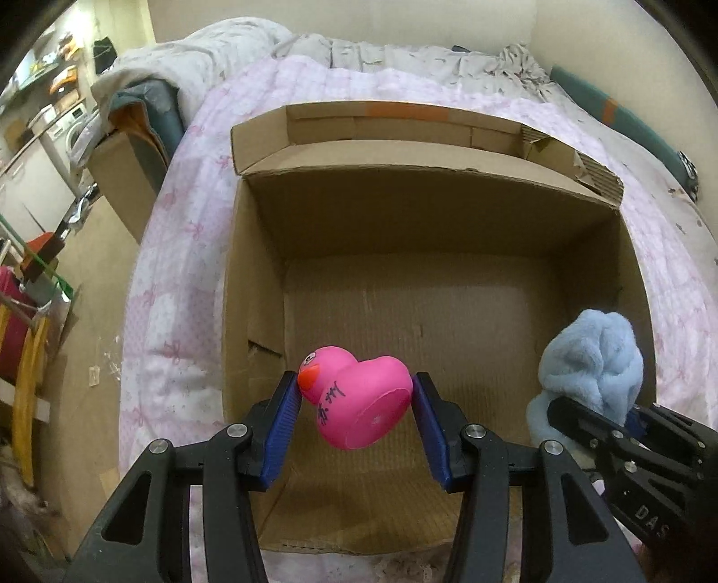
Q1. Give me the difference in range between pixel (199, 303) and pixel (476, 164), the first being farther.
A1. 0.088 meters

Q2. Depth ordering question: pixel (451, 442) in front of pixel (170, 308) relative to the camera?
A2. Yes

Q3. For this image, is the camera closer to pixel (319, 539) or not, when compared with pixel (185, 362)?
A3. Yes

Q4. What depth would a depth sensor at the camera report for pixel (266, 486)?
A4. 0.063 meters

